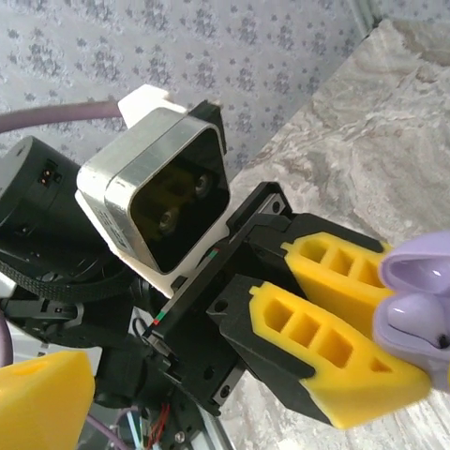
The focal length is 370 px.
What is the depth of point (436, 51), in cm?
62.2
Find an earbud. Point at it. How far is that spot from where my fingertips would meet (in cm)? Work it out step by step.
Where the fingertips would meet: pixel (270, 364), depth ≈ 9.3 cm
Earbud: pixel (416, 314), depth ≈ 10.8 cm
Ahead = object depth − fingertip depth = 10.8 − 9.3 = 1.5 cm
Right of the fingertips ≈ 4.4 cm
Down from the fingertips ≈ -0.9 cm
Straight-line distance = √(ahead² + right² + down²) = √(1.5² + 4.4² + (-0.9)²) = 4.7 cm
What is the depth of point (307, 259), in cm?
14.3
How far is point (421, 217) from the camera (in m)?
0.481
